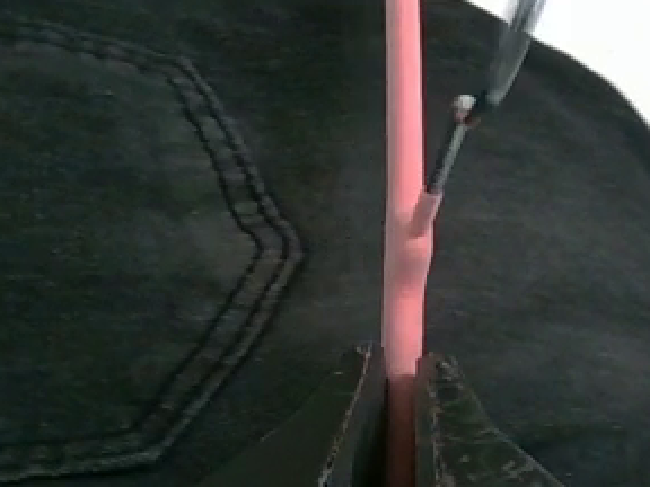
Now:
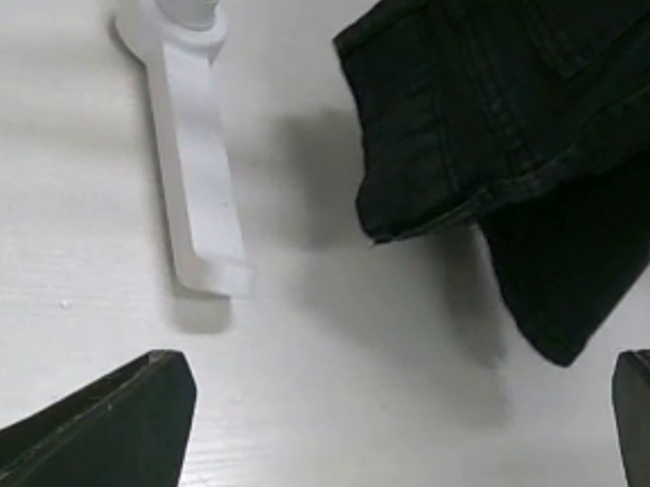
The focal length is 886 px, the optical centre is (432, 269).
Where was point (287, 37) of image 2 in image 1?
out of view
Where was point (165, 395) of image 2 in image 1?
on the gripper
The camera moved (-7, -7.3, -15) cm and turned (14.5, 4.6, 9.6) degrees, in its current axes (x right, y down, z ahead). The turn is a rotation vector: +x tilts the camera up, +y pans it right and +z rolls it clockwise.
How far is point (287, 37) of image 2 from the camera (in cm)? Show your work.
In image 1: out of view, so can't triangulate
Estimated depth ≈ 57.8 cm
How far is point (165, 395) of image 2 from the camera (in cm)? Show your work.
In image 1: it moves with the camera, so can't triangulate
Estimated depth ≈ 13.8 cm
